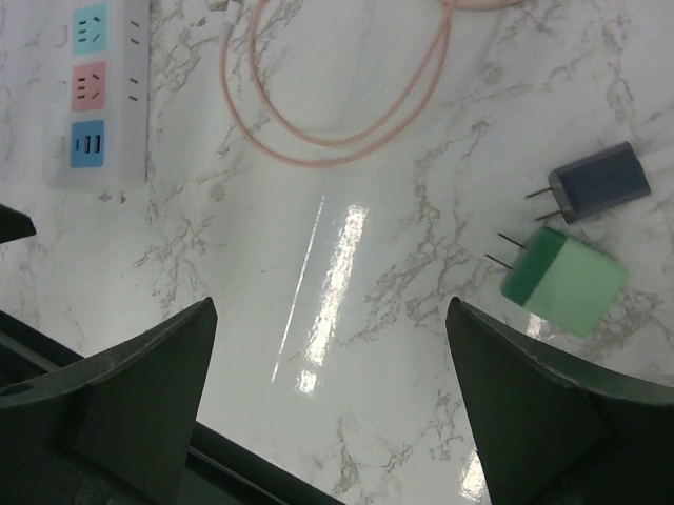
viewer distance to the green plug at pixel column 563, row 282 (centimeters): 19.7
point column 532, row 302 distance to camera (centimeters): 20.2
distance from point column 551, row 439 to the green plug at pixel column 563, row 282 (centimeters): 13.8
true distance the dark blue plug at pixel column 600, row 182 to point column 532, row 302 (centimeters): 6.4
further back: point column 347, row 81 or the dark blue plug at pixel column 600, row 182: point column 347, row 81
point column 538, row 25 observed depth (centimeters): 22.3
